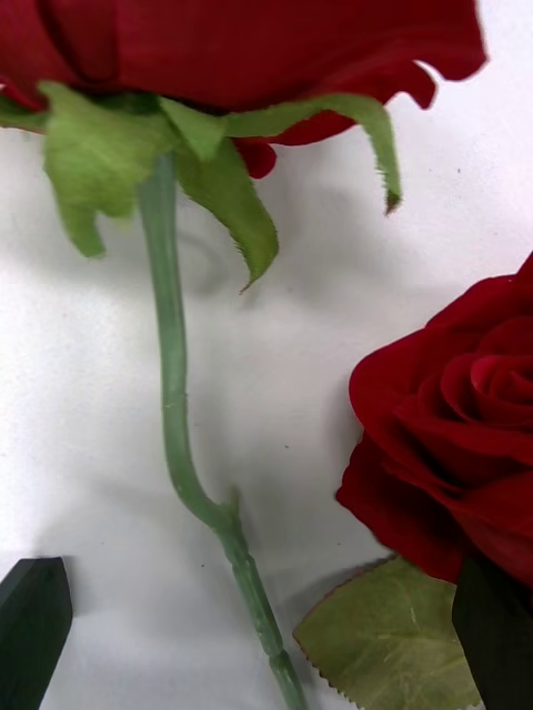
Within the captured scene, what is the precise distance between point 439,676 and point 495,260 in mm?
112

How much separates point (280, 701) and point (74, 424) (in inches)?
3.56

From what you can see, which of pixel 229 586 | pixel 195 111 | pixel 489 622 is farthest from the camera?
pixel 229 586

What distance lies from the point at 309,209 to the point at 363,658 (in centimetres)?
11.7

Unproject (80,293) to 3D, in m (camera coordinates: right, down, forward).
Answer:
(-0.043, -0.014, 0.101)

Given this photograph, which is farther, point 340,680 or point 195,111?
point 340,680

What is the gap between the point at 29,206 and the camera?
0.099 metres

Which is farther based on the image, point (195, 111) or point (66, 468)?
point (66, 468)

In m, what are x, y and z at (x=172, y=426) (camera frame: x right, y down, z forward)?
(-0.022, 0.017, 0.106)

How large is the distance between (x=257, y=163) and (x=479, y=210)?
59 mm

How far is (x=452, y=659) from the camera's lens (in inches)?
4.55

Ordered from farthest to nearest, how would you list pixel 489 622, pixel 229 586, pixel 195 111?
pixel 229 586 > pixel 489 622 > pixel 195 111

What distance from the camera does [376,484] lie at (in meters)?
0.108

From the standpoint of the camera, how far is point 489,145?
0.111 m

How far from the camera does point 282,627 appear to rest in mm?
112

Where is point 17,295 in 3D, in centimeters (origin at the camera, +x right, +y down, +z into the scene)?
(-5.7, -1.4, 9.9)

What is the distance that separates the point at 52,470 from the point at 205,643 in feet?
0.193

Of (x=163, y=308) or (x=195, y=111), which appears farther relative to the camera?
(x=163, y=308)

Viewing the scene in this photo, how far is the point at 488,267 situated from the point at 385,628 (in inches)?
3.88

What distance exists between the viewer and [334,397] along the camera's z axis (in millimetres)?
110

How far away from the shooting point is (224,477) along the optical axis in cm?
10.8

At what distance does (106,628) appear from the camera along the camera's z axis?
0.107 metres

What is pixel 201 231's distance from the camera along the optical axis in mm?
104
